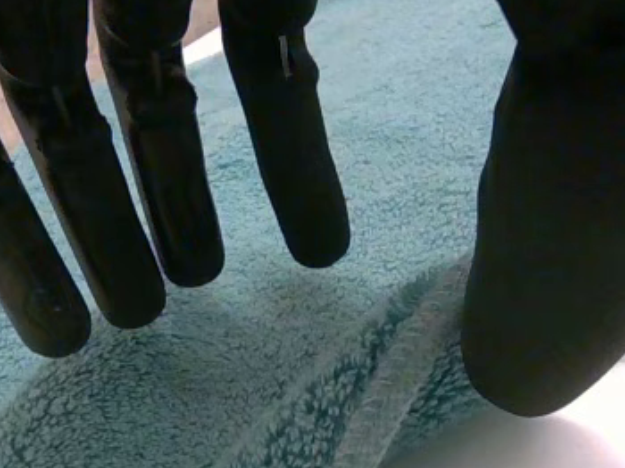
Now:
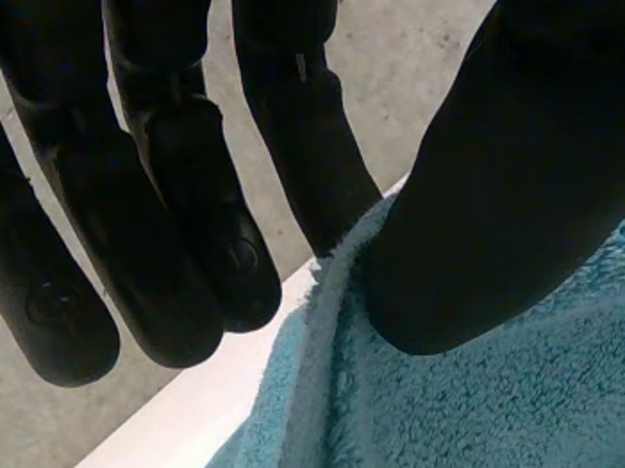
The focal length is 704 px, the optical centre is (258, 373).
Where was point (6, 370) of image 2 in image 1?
out of view
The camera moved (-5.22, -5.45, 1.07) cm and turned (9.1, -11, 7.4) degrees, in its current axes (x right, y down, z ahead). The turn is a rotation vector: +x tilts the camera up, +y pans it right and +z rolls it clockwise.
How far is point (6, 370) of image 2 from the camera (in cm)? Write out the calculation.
Match in image 1: out of view, so can't triangulate
Depth ≈ 59.7 cm
